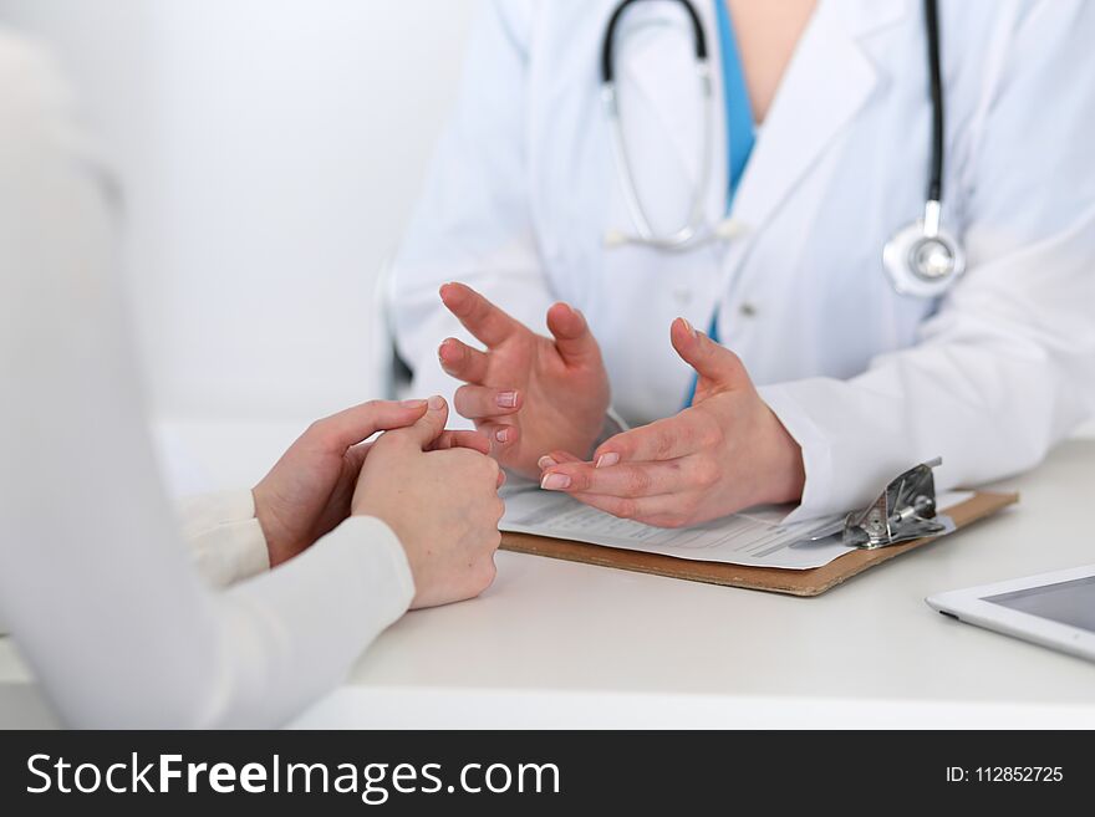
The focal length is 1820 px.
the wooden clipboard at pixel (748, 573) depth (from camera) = 90.0 centimetres
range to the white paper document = 96.3 centimetres
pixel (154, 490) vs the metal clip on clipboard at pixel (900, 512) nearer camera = pixel (154, 490)
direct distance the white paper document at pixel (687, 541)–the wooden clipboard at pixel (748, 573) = 6.8 centimetres
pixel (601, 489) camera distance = 91.7 centimetres
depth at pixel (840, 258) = 125.4 centimetres
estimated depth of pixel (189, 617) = 66.9 centimetres
